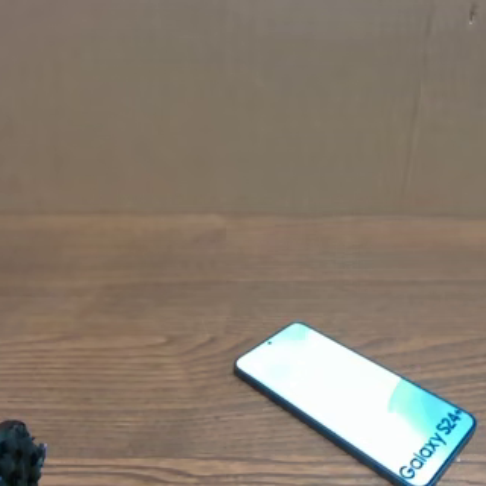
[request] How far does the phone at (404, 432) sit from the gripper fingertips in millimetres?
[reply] 240 mm
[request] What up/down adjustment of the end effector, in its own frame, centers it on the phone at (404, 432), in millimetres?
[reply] 154 mm down
